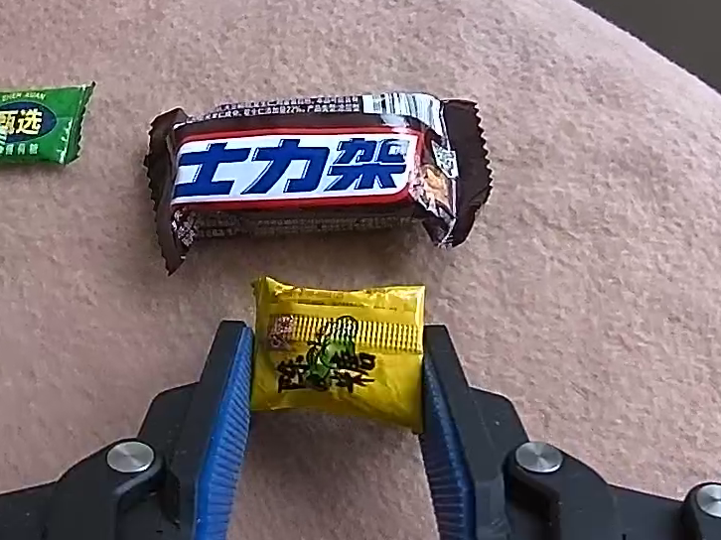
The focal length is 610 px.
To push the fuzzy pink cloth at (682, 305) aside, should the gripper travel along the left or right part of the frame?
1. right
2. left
1
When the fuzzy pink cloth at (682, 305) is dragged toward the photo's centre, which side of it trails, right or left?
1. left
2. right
2
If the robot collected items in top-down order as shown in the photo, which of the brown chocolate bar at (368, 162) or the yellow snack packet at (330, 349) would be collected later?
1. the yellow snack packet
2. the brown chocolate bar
1
